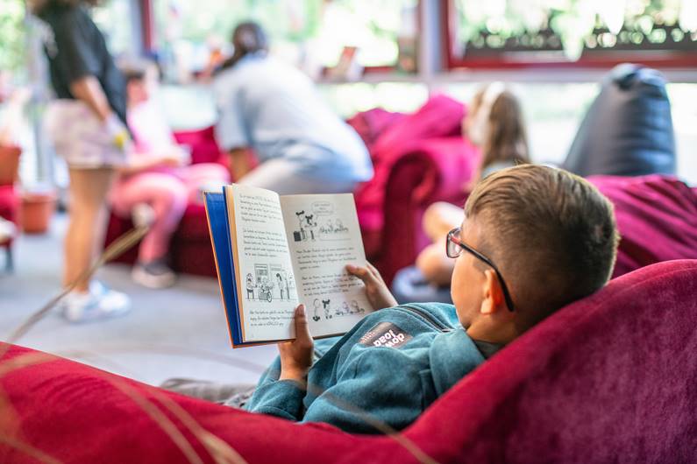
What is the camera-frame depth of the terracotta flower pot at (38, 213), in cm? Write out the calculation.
Edges: (36, 191), (36, 234)
Real span across the view ≈ 30.7 cm
Span in pixels = 234 − 191 = 43 px
Focal length ≈ 840 px
Distance = focal length × real span ÷ span in pixels = 840 × 30.7 ÷ 43 = 599.7 cm
